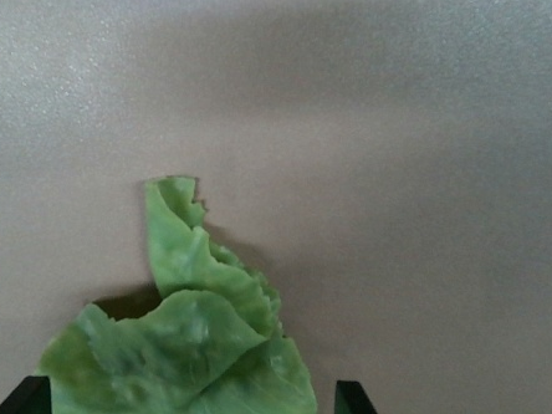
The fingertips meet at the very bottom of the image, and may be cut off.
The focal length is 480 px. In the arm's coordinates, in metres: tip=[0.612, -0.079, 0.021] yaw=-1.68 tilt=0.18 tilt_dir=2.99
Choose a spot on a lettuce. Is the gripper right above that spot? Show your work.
Lettuce: pixel (183, 397)
Where the gripper would land: (195, 382)
Error right in the image ≈ -0.005 m
Error up in the image ≈ -0.006 m
Image right, in the arm's axes = (cos(yaw), sin(yaw)) = (cos(-1.68), sin(-1.68)) = (-0.109, -0.994)
Image up, in the arm's axes = (-sin(yaw), cos(yaw)) = (0.994, -0.109)
Move = error right × image right + error up × image up = -0.005 × (-0.109, -0.994) + (-0.006) × (0.994, -0.109) = (-0.005, 0.006) m
New position = tip + move = (0.612, -0.079) + (-0.005, 0.006) = (0.607, -0.073) m
Distance to move = √((-0.005)² + 0.006²) = 0.008 m
Lined up (within 0.02 m)? 0.008 < 0.02, so yes
